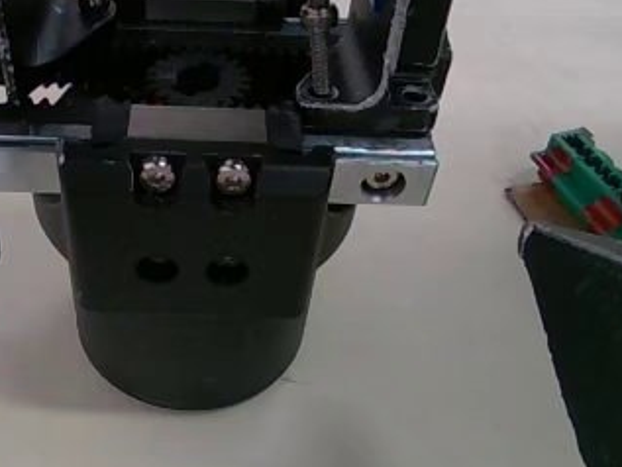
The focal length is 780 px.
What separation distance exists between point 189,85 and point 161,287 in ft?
0.10

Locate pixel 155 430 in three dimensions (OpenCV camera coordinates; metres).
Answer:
(-0.029, 0.037, 0.142)

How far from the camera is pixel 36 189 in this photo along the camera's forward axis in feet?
0.35

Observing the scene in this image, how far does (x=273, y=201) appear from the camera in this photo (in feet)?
0.31

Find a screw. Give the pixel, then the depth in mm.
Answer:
[320,24], 112 mm

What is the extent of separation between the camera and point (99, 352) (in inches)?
5.48

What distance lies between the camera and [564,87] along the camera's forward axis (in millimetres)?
239

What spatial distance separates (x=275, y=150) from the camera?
0.10 meters

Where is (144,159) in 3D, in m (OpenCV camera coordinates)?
(-0.020, -0.009, 0.092)

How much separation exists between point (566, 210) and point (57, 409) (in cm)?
12.9

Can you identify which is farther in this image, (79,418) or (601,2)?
(601,2)

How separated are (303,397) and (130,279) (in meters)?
0.06

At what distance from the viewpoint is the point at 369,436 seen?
0.15 m

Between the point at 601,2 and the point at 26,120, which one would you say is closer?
the point at 26,120

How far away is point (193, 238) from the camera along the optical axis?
10.0 cm

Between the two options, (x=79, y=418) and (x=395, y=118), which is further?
(x=79, y=418)

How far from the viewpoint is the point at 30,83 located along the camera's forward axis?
4.10 inches

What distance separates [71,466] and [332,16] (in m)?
0.09
